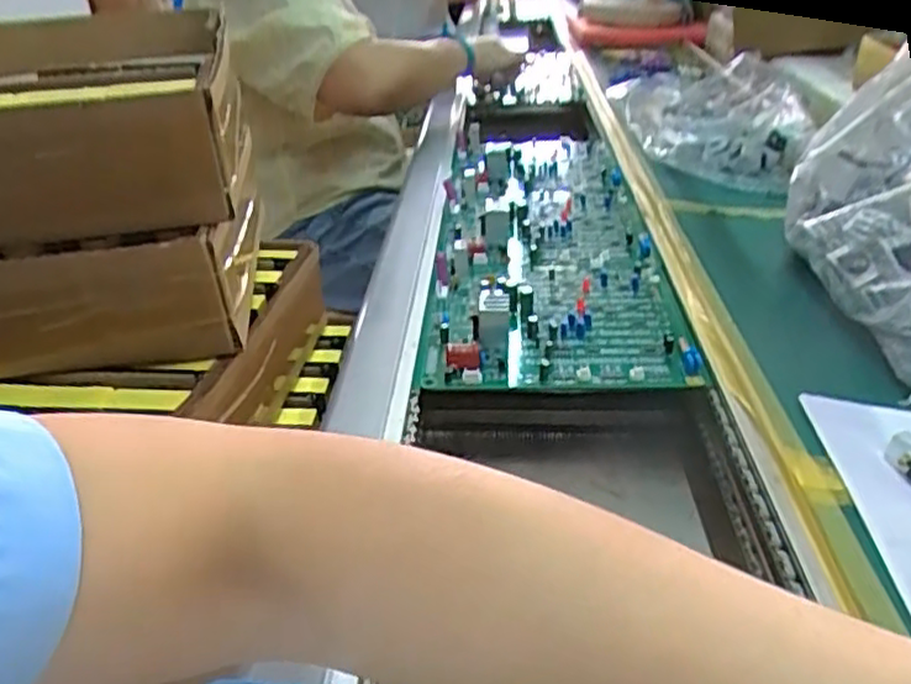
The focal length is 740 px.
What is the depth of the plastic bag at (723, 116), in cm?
89.9
